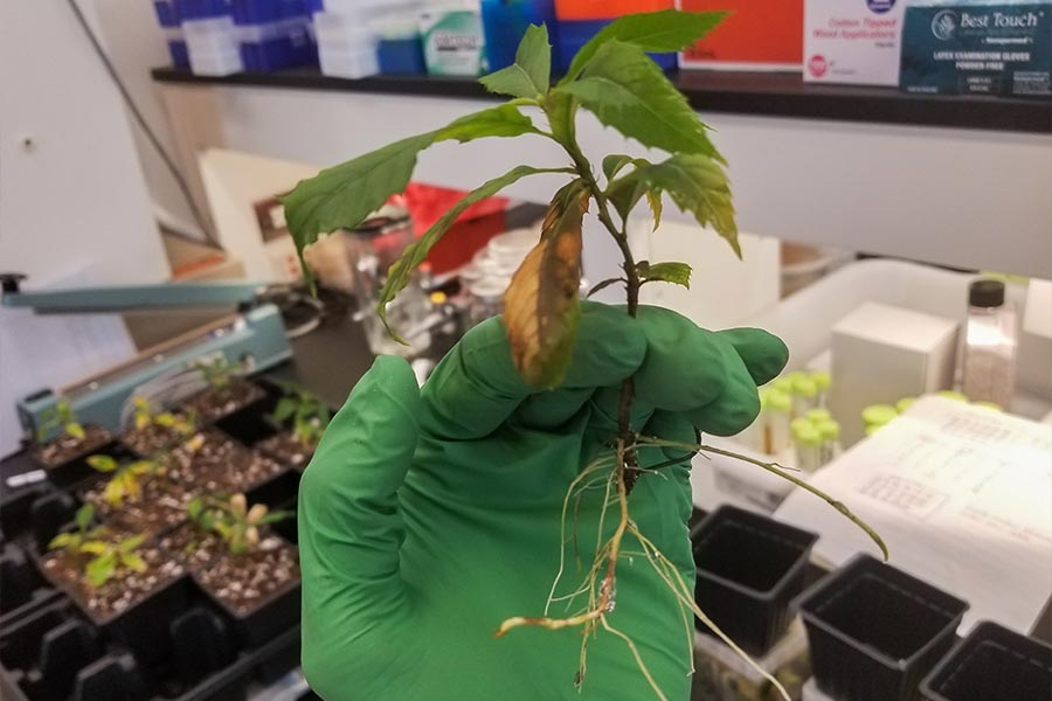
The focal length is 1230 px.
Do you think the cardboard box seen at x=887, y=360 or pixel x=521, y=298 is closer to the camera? pixel x=521, y=298
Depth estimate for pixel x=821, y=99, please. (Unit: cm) 81.8
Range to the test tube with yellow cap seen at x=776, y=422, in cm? 108.5
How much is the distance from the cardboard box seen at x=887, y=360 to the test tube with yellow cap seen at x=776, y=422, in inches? 4.4
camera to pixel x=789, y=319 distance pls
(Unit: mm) 1162
